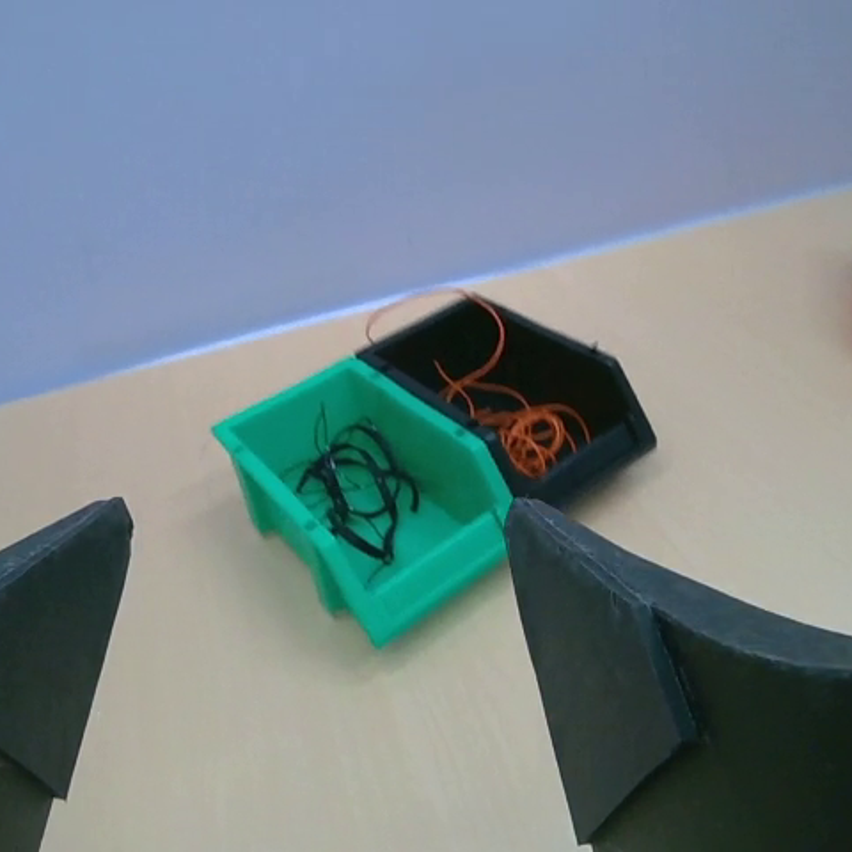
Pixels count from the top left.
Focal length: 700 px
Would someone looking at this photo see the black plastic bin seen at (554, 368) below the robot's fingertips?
No.
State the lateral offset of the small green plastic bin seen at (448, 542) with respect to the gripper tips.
Right: 2.6 in.
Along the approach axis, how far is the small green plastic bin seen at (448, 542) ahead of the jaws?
4.9 in.
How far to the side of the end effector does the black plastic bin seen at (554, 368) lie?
Right: 6.4 in.
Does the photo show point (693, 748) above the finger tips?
No.
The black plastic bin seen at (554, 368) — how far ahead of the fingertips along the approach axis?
11.0 in.
